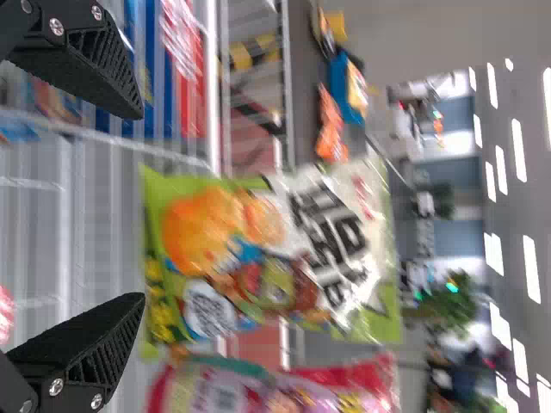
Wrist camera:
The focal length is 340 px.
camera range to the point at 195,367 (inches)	10.9
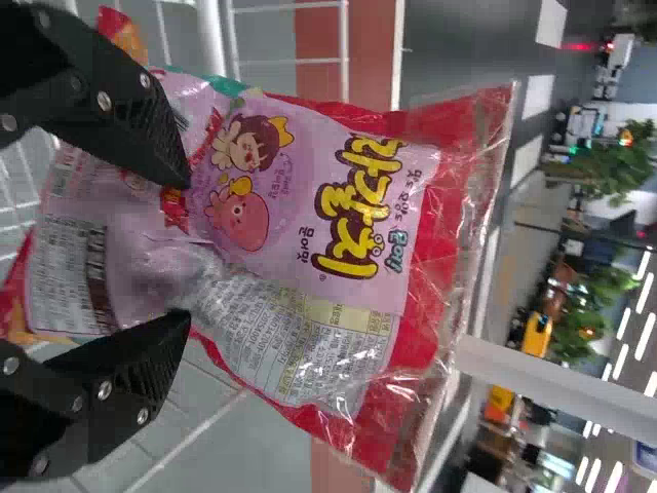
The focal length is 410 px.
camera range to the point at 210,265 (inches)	6.0
